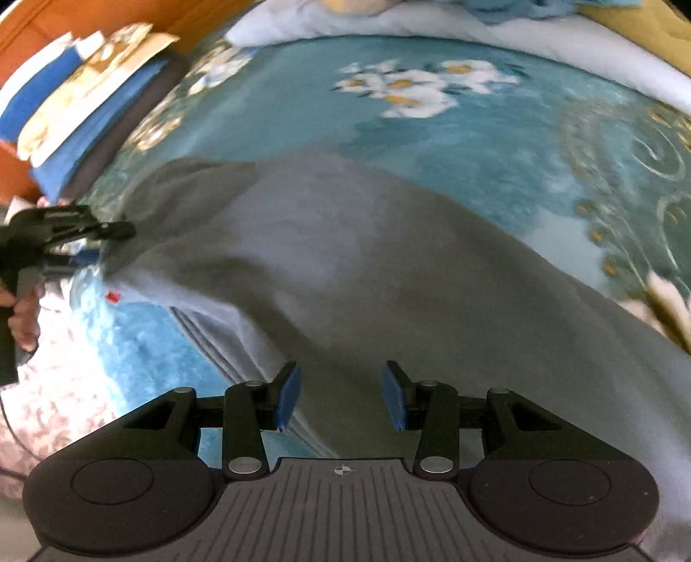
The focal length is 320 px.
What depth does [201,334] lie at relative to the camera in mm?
217

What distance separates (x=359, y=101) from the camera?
328 millimetres

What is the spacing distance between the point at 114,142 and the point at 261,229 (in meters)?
0.64

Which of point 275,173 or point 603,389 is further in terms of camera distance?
point 275,173

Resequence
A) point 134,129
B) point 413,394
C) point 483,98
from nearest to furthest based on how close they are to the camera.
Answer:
1. point 413,394
2. point 483,98
3. point 134,129

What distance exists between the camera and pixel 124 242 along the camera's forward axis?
270 millimetres

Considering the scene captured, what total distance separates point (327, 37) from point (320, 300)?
1.653ft

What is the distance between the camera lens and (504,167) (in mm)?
231

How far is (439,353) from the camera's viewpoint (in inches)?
6.44

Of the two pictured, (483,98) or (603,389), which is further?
(483,98)

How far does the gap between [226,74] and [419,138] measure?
0.49 metres

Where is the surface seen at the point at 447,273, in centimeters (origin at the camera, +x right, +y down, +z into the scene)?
(6.0, -1.3, 17.7)

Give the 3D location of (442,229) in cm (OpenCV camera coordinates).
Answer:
(6.0, -4.0, 18.5)

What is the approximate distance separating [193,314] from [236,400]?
0.507ft

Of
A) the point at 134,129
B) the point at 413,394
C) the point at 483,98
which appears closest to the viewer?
the point at 413,394

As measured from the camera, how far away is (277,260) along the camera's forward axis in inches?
8.32

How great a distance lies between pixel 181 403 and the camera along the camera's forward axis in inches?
3.14

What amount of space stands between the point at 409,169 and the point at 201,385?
0.26m

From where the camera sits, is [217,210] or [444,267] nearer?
[444,267]

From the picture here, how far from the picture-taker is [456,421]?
0.07 meters

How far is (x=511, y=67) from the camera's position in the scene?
27.0 cm

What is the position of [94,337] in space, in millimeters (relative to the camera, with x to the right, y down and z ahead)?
(-339, 56, 346)

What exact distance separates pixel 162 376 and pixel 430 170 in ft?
1.03
